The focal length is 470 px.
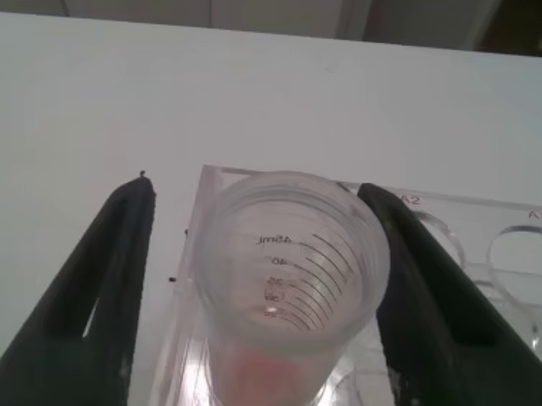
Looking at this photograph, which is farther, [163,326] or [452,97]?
[452,97]

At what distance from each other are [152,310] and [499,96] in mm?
219

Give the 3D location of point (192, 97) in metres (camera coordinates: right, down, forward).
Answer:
(-0.043, -0.057, 0.252)

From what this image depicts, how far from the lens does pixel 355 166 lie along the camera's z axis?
0.236 metres

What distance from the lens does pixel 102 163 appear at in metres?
0.222

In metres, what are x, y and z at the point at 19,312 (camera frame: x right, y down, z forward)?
(-0.102, 0.044, 0.176)

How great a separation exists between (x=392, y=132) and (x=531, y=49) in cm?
140.7

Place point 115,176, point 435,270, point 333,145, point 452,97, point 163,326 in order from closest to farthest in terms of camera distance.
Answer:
1. point 435,270
2. point 163,326
3. point 115,176
4. point 333,145
5. point 452,97

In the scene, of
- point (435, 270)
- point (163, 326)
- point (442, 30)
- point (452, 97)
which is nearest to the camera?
point (435, 270)

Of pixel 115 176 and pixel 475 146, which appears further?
pixel 475 146

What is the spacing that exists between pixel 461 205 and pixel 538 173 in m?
0.050

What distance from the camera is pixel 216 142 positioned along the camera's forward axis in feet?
0.776

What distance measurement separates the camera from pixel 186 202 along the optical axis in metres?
0.215

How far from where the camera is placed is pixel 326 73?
271 mm

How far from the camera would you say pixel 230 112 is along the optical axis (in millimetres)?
249

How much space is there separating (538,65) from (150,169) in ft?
0.753

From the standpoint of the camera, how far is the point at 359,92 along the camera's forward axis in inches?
10.43

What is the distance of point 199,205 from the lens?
0.209 meters

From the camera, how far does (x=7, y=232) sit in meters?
0.196

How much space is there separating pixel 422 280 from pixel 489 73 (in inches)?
8.57

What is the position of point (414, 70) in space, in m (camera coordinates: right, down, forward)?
(0.080, -0.075, 0.277)

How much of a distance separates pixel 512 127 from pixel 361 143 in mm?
82

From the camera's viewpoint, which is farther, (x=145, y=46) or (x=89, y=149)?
(x=145, y=46)
